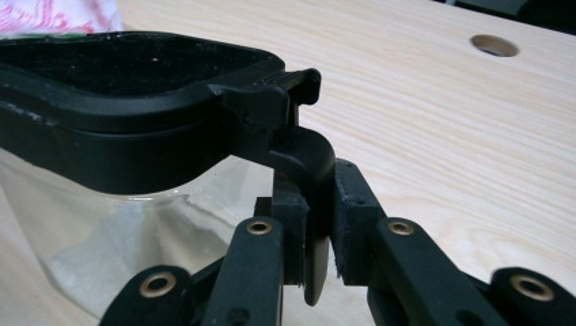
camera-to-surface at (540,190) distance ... 19.5 centimeters
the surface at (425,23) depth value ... 35.6 centimeters
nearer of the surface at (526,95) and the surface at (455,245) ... The surface at (455,245)
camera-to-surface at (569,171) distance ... 20.7 centimeters
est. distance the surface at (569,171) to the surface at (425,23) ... 23.2 centimeters
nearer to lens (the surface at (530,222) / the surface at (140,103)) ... The surface at (140,103)
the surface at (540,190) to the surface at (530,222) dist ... 3.1 centimeters
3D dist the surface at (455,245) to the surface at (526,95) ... 19.0 centimeters
